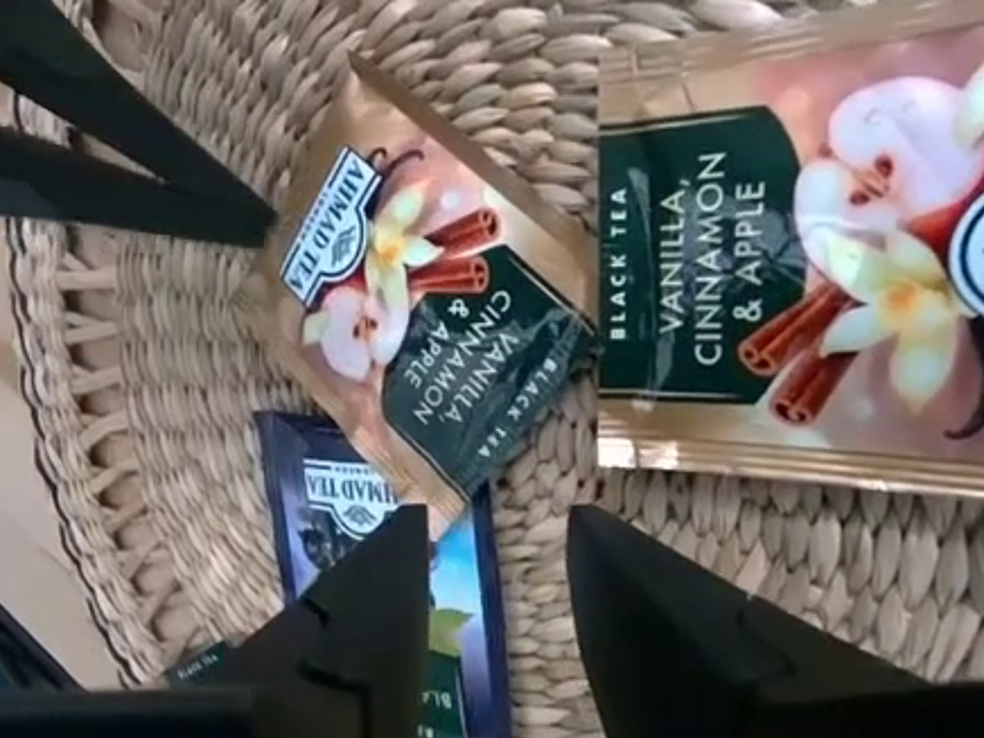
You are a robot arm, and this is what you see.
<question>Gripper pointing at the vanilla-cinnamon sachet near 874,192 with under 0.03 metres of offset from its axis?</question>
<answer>No.</answer>
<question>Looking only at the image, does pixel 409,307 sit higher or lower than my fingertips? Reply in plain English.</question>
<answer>In the image, pixel 409,307 appears higher than the fingertips.</answer>
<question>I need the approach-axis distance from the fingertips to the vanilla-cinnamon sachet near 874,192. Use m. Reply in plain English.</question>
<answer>Looking down the gripper's axis, the fingertips are behind the vanilla-cinnamon sachet near 874,192 by 0.006 metres.</answer>
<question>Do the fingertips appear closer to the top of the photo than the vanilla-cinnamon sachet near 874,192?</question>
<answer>No.</answer>
